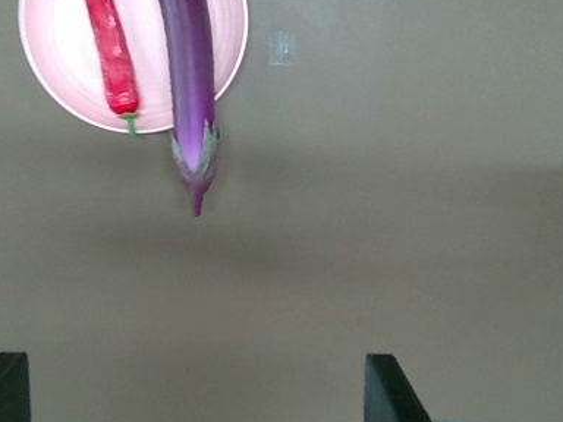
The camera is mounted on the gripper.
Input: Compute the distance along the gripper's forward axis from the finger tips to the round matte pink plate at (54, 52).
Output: 35.4 cm
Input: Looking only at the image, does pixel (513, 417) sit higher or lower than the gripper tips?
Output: lower
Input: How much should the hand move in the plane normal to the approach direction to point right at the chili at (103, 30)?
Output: left 10.4 cm; up 13.8 cm
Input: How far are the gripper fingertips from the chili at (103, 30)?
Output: 38.1 cm
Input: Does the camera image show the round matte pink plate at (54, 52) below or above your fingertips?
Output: above
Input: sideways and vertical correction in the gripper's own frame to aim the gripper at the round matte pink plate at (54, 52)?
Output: left 15.1 cm; up 12.1 cm
